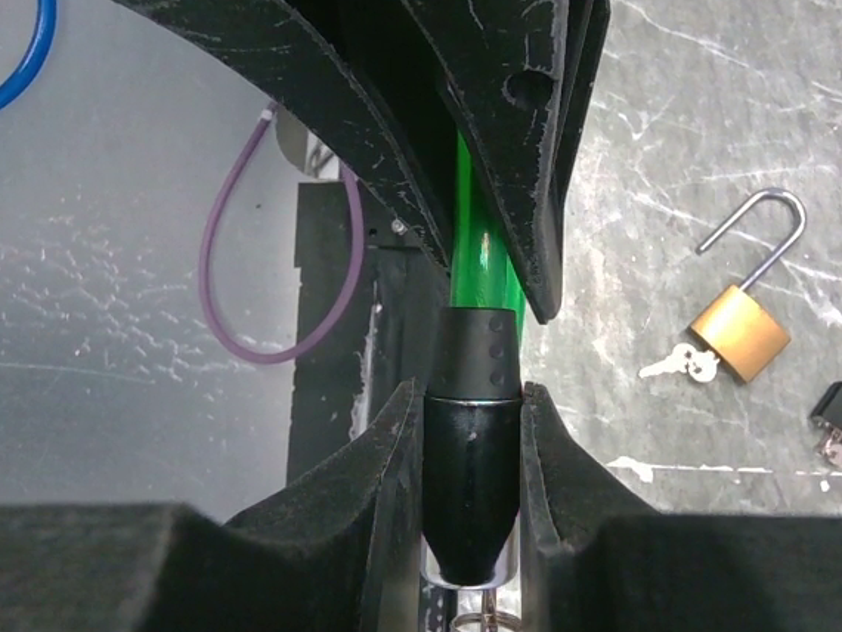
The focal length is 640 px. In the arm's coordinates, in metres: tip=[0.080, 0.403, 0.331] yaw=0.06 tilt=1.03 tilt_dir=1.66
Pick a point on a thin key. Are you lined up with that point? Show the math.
Thin key: at (675, 365)
Where the gripper would land if lowered straight down: (477, 397)
Error right in the picture ≈ 0.112 m
Error up in the picture ≈ 0.033 m
Picture right, in the arm's axes = (cos(yaw), sin(yaw)) = (cos(0.06), sin(0.06)) = (0.998, 0.060)
Picture up, in the arm's axes = (-sin(yaw), cos(yaw)) = (-0.060, 0.998)
Move = error right · picture right + error up · picture up = 0.112 · (0.998, 0.060) + 0.033 · (-0.060, 0.998) = (0.110, 0.040) m
Target = tip + move = (0.080, 0.403) + (0.110, 0.040) = (0.190, 0.443) m
Length of the move = √(0.110² + 0.040²) = 0.117 m
Lined up (within 0.02 m)? 0.117 ≥ 0.02, so no
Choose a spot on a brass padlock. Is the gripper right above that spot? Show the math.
Brass padlock: at (736, 327)
Where the gripper would land if lowered straight down: (477, 397)
Error right in the picture ≈ 0.152 m
Error up in the picture ≈ 0.059 m
Picture right, in the arm's axes = (cos(yaw), sin(yaw)) = (cos(0.06), sin(0.06)) = (0.998, 0.060)
Picture up, in the arm's axes = (-sin(yaw), cos(yaw)) = (-0.060, 0.998)
Move = error right · picture right + error up · picture up = 0.152 · (0.998, 0.060) + 0.059 · (-0.060, 0.998) = (0.148, 0.068) m
Target = tip + move = (0.080, 0.403) + (0.148, 0.068) = (0.228, 0.471) m
Length of the move = √(0.148² + 0.068²) = 0.163 m
Lined up (within 0.02 m)? 0.163 ≥ 0.02, so no
